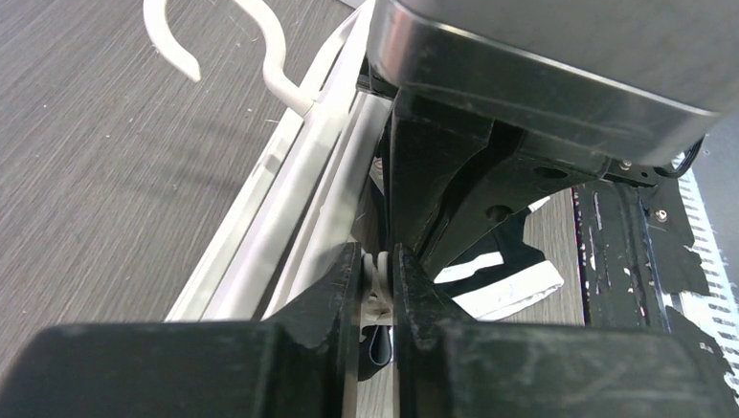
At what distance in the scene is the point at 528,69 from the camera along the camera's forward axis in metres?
0.079

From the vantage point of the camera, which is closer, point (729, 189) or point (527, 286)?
point (527, 286)

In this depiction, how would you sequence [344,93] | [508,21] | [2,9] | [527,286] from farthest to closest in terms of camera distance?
[2,9], [527,286], [344,93], [508,21]

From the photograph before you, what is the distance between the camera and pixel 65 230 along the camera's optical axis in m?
0.271

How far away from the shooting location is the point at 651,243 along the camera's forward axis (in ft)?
1.105

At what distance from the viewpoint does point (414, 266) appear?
117 mm

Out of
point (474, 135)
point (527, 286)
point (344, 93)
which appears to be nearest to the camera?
point (474, 135)

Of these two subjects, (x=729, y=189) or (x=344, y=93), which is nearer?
(x=344, y=93)

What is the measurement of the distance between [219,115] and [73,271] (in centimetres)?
15.6

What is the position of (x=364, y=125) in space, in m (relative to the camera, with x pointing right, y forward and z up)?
(-0.002, 0.157, 0.032)

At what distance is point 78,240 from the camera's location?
0.882ft

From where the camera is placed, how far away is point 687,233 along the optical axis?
1.144 feet

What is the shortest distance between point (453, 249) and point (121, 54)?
36.1cm

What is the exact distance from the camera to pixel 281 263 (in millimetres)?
144

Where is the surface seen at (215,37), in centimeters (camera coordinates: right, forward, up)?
(-14.7, 39.5, 16.4)

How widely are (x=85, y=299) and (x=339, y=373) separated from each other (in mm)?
241

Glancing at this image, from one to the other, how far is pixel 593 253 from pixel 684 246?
3.46 inches

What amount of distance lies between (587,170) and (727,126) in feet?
1.630

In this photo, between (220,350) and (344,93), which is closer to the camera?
(220,350)

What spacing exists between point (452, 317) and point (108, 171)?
30.1 centimetres

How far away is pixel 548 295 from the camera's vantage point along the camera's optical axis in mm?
297

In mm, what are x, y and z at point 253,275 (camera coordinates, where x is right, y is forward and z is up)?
(-39, 141, -22)

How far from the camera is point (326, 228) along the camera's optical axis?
0.139 metres
